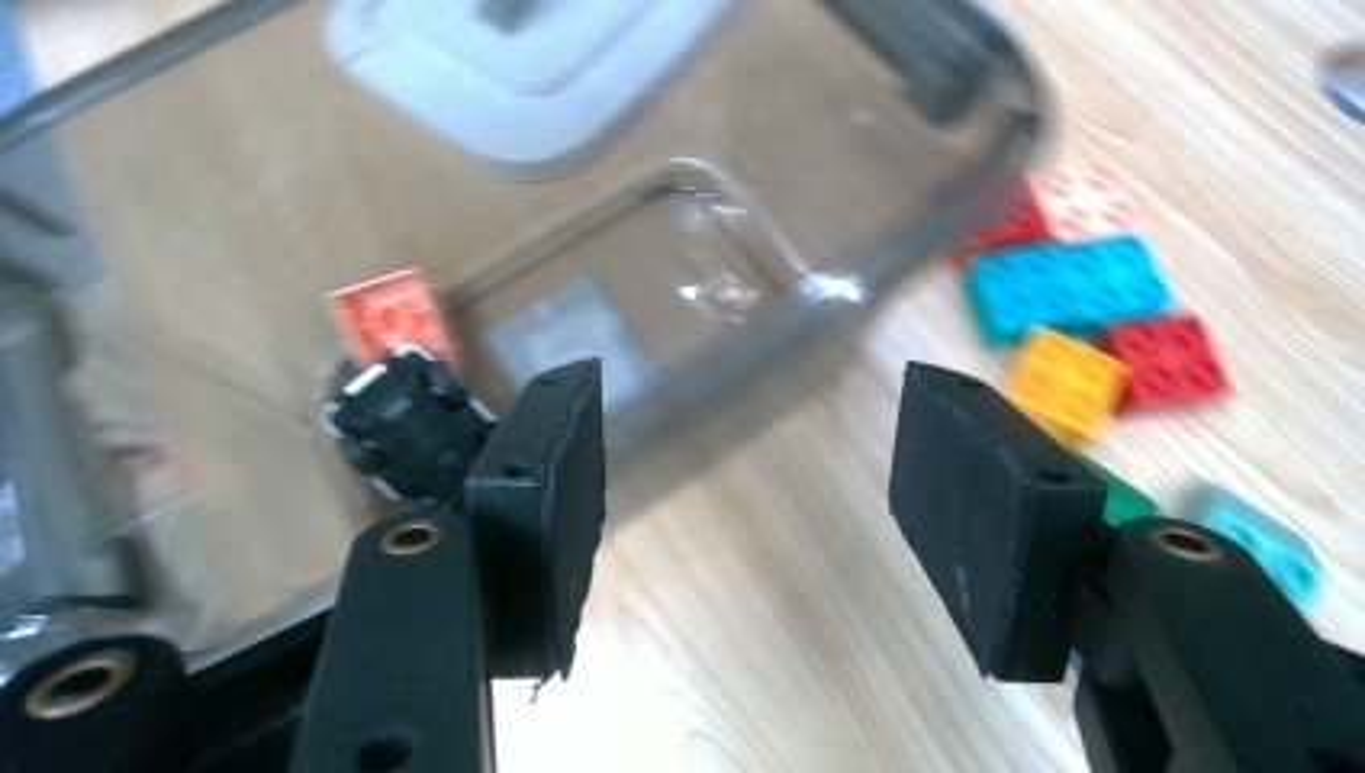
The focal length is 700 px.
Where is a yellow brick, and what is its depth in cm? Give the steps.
Location: (1063, 384)
Endpoints: (1016, 364), (1111, 411)
Size in pixels = sqrt((1111 - 1016)**2 + (411 - 364)**2) = 106 px
Real size ~ 3.4 cm
Depth = focal length * real size / size in pixels = 700 * 3.4 / 106 = 22.5 cm
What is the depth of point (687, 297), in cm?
28.6
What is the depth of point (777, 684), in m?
0.232
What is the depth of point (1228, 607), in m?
0.059
